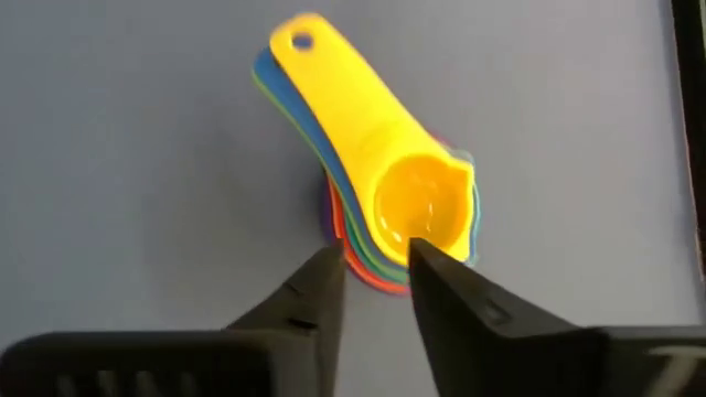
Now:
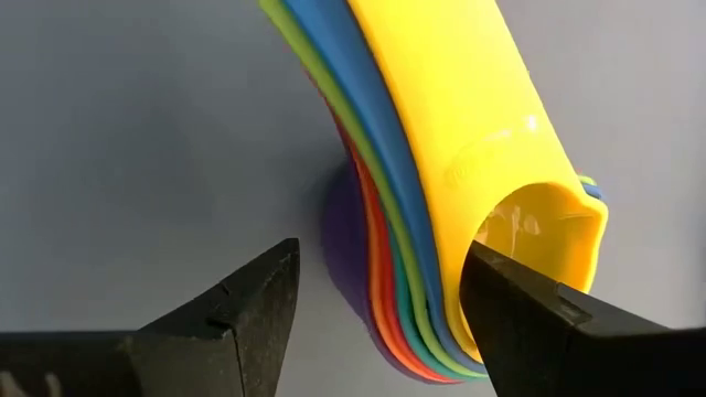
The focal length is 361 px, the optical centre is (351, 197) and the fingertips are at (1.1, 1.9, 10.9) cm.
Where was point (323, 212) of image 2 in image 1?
[320, 208]
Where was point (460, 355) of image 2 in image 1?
[386, 261]
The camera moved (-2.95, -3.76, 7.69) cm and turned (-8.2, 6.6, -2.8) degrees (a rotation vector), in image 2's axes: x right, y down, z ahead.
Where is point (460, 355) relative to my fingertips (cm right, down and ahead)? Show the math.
Match in image 1: (386, 261)
Lens distortion: small
With the camera's turn undone = (386, 261) rotated by (8.2, -6.6, 2.8) degrees = (342, 209)
Disparity in y = 209 - 355 = -146 px
Pixels from centre = 209 - 197 = 12 px
Depth = (focal length * move down - pixels from centre * move ahead) / disparity = (361 * (-3.76) - 12 * 7.69) / (-146) = (-1357.36 - 92.28) / (-146) = -1449.64 / (-146) = 9.9 cm
Right of the camera = (x - centre x) * depth / focal length = (460 - 351) * 9.9 / 361 = 3.0 cm
Down from the camera = (y - centre y) * depth / focal length = (355 - 197) * 9.9 / 361 = 4.3 cm
Offset = (right, down, depth) - fingertips = (3.0, 4.3, 9.9) - (1.1, 1.9, 10.9) = (1.9, 2.4, -1.0) cm
Between the fingers? no
